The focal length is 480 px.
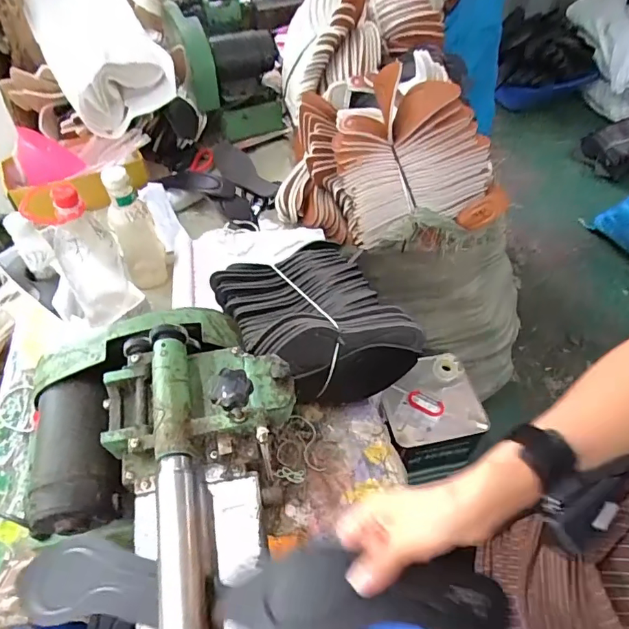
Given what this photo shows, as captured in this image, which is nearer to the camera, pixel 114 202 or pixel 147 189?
pixel 114 202

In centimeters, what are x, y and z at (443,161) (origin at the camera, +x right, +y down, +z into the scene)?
(22.7, -26.3, 88.0)

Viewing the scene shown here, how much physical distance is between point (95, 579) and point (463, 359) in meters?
1.070

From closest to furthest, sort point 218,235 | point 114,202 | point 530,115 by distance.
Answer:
point 114,202 < point 218,235 < point 530,115

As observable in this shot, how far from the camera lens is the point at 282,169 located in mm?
1201

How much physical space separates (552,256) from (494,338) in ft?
3.210

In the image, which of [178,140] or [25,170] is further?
[178,140]

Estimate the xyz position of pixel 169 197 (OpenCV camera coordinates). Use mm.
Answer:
(-305, -241, 1043)

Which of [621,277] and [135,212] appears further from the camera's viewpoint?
[621,277]

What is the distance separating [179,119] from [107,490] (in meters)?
0.876

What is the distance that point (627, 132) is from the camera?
2112 mm

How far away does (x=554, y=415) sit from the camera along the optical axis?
36.3 cm

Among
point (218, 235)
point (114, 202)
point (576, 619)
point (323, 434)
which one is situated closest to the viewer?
point (576, 619)

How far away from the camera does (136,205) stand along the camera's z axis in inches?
31.71

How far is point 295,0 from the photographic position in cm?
117.2

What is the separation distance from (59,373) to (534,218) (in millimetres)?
1878

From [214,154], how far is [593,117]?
2008 millimetres

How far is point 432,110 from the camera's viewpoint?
0.822 meters

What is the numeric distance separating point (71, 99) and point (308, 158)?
469mm

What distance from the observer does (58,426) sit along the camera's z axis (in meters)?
0.520

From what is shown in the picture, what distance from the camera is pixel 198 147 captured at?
1.184 m

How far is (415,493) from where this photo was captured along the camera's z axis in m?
0.366

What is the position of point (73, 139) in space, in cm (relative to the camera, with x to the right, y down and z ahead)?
(-51.5, -36.6, 106.7)
